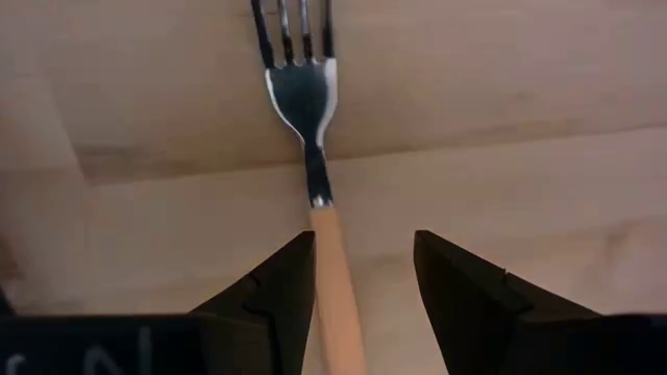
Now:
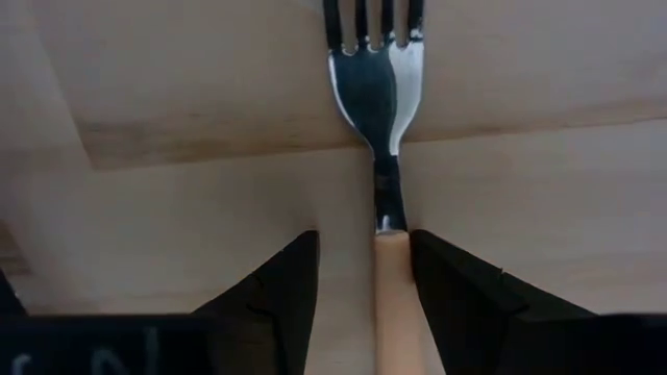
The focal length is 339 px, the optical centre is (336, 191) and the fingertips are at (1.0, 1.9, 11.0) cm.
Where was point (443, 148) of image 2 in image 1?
[365, 164]
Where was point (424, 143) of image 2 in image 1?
[349, 160]
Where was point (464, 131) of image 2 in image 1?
[379, 150]
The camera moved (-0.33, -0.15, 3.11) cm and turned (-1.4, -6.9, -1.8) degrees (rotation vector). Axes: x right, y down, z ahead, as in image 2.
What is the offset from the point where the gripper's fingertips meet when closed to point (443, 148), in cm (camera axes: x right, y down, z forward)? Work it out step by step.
Same point in image 1: (365, 164)
Lens distortion: small
With the camera's turn undone = (365, 164) rotated by (1.4, 6.9, 1.8) degrees = (408, 157)
Shift in x = 408 - 443 = -35 px
Pixels from centre = 408 - 336 = 72 px
Depth = (focal length * move right - pixels from centre * move ahead) / shift = (339 * (-0.33) - 72 * 3.11) / (-35) = (-111.87 - 223.92) / (-35) = -335.79 / (-35) = 9.6 cm
Right of the camera = (x - centre x) * depth / focal length = (443 - 336) * 9.6 / 339 = 3.0 cm
Down from the camera = (y - centre y) * depth / focal length = (148 - 191) * 9.6 / 339 = -1.2 cm
From the fingertips = (right, down, depth) - fingertips = (3.0, -1.2, 9.6) - (1.0, 1.9, 11.0) = (2.0, -3.1, -1.4) cm
Would closing now pinch that exact spot? no
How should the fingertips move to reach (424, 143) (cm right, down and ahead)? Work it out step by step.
Same point in image 1: (349, 160)
Lens distortion: small
With the camera's turn undone = (349, 160) rotated by (1.4, 6.9, 1.8) degrees = (391, 152)
Shift in x = 391 - 424 = -33 px
Pixels from centre = 391 - 336 = 55 px
Depth = (focal length * move right - pixels from centre * move ahead) / shift = (339 * (-0.33) - 55 * 3.11) / (-33) = (-111.87 - 171.05) / (-33) = -282.92 / (-33) = 8.6 cm
Right of the camera = (x - centre x) * depth / focal length = (424 - 336) * 8.6 / 339 = 2.2 cm
Down from the camera = (y - centre y) * depth / focal length = (143 - 191) * 8.6 / 339 = -1.2 cm
From the fingertips = (right, down, depth) - fingertips = (2.2, -1.2, 8.6) - (1.0, 1.9, 11.0) = (1.2, -3.1, -2.4) cm
Would closing now pinch that exact spot? no
